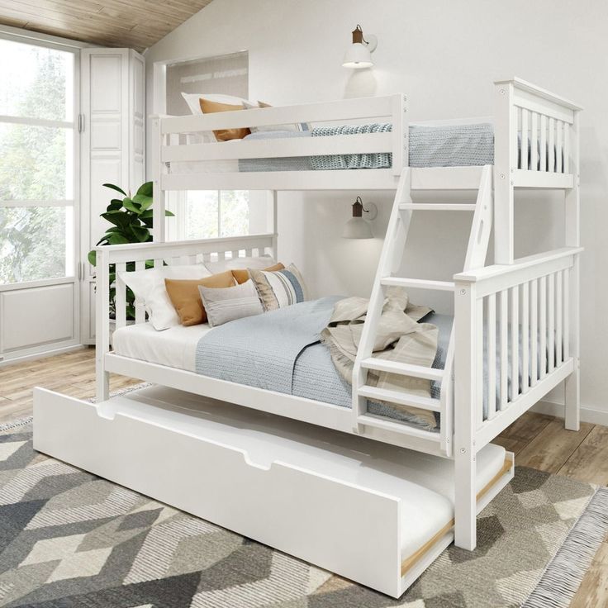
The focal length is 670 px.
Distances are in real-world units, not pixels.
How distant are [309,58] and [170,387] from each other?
7.35 ft

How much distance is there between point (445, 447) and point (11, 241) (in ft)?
11.1

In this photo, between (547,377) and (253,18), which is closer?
(547,377)

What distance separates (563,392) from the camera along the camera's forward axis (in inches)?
136

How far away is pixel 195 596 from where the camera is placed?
183cm

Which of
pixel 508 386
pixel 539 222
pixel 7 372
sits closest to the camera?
pixel 508 386

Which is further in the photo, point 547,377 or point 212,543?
point 547,377

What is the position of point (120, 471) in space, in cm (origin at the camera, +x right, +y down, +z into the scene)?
(-69, 63, 250)

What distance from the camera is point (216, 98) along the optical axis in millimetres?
3461

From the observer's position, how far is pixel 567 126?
9.82 feet

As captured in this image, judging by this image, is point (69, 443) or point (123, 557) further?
point (69, 443)

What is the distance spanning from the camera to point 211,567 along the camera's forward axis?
198 centimetres

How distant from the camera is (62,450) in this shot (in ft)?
8.98

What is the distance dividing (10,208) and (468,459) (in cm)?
349

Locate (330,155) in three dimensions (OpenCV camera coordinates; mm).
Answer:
(108, -614, 2762)

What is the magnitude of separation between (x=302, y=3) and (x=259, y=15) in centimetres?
32

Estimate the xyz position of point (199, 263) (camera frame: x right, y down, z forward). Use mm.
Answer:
(-552, -212, 3523)

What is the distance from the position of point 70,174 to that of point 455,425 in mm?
3552

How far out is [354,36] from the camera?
12.1 ft

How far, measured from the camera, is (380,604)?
181 cm

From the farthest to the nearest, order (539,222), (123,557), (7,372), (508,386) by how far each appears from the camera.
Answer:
1. (7,372)
2. (539,222)
3. (508,386)
4. (123,557)

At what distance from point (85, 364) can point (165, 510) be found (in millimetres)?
2269

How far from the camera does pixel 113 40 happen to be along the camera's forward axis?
4656mm
